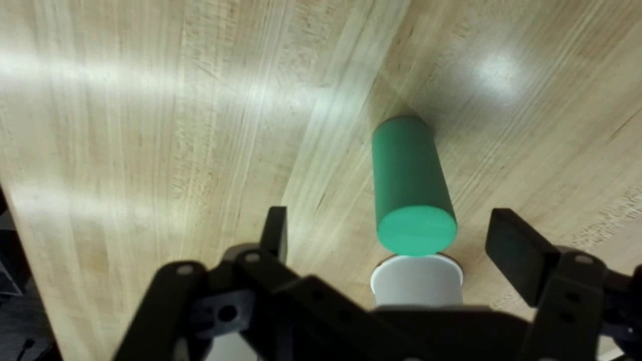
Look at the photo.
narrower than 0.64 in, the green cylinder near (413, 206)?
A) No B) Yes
A
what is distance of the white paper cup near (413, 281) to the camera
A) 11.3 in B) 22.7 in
A
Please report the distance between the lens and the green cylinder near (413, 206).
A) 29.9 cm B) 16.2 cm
B
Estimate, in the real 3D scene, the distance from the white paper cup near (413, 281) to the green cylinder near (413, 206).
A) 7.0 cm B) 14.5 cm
B
